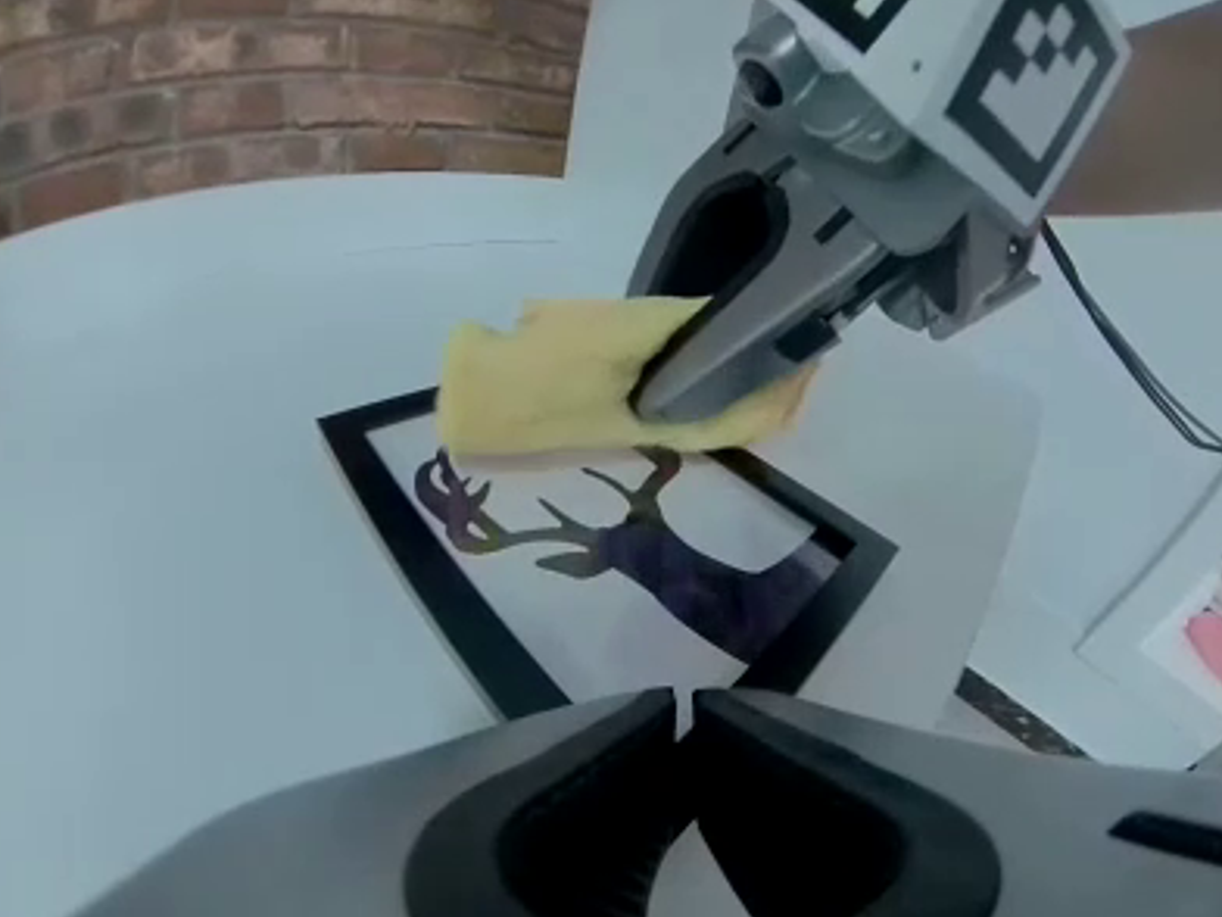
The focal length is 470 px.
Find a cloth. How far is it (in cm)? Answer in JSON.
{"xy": [537, 385], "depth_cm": 15.0}
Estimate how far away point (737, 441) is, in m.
0.198
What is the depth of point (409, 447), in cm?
17.6
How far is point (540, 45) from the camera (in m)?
0.471
